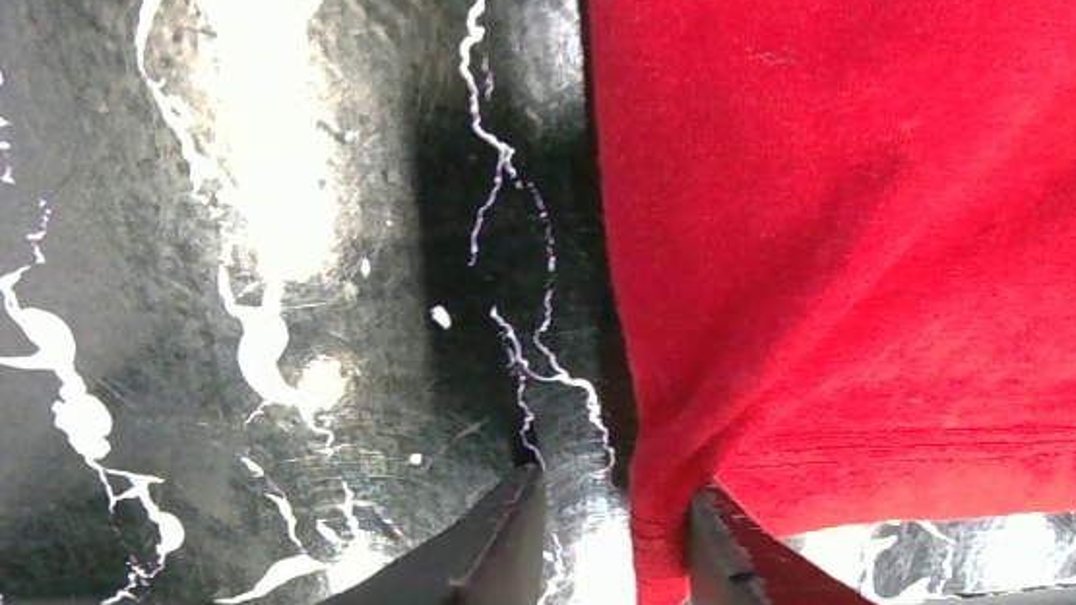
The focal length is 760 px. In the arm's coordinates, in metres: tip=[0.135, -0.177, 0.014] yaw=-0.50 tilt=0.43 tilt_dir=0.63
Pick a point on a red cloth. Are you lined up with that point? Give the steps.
Red cloth: pixel (919, 167)
Spot straight below the gripper: (607, 476)
Offset right in the picture ≈ 0.054 m
Offset up in the picture ≈ 0.062 m
Picture right, in the arm's axes = (cos(yaw), sin(yaw)) = (cos(-0.50), sin(-0.50)) = (0.878, -0.479)
Picture up, in the arm's axes = (-sin(yaw), cos(yaw)) = (0.479, 0.878)
Move = offset right * picture right + offset up * picture up = 0.054 * (0.878, -0.479) + 0.062 * (0.479, 0.878) = (0.077, 0.029) m
Goal = tip + move = (0.135, -0.177) + (0.077, 0.029) = (0.212, -0.148) m
Distance to move = sqrt(0.077^2 + 0.029^2) = 0.082 m
Lined up (within 0.02 m)? 0.082 >= 0.02, so no
